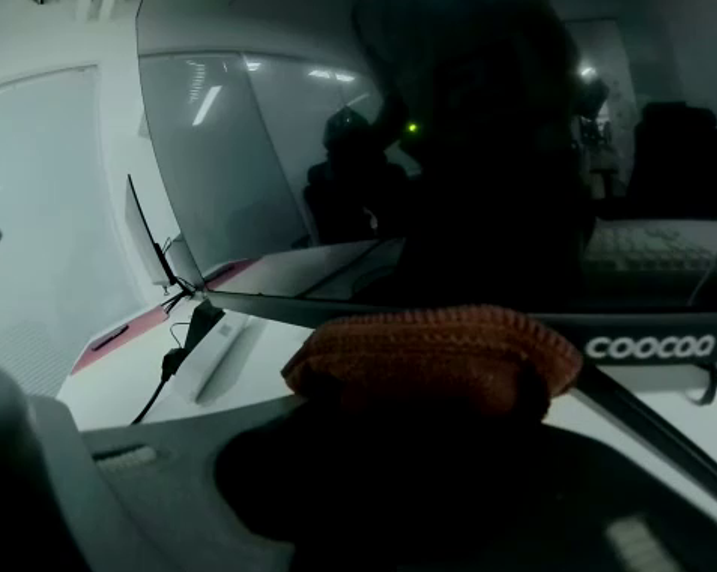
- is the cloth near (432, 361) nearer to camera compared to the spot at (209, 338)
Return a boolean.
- true
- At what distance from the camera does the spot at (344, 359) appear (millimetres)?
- 86 mm
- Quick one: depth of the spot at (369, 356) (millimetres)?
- 82 mm
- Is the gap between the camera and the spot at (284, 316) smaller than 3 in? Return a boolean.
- false
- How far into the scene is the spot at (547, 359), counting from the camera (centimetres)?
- 5.5 cm
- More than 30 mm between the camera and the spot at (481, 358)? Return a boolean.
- true
